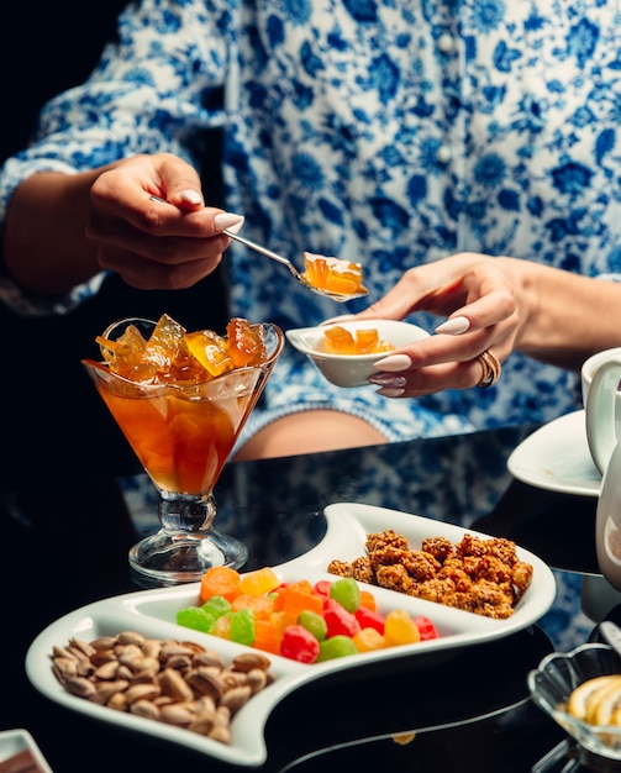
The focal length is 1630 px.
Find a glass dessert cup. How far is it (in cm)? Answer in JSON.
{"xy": [184, 456], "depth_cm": 91.0}
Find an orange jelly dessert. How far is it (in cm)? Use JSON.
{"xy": [182, 396], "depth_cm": 88.6}
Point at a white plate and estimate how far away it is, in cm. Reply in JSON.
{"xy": [285, 673], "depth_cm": 75.2}
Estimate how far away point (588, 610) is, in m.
0.858
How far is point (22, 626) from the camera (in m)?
0.856
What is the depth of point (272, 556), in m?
0.935
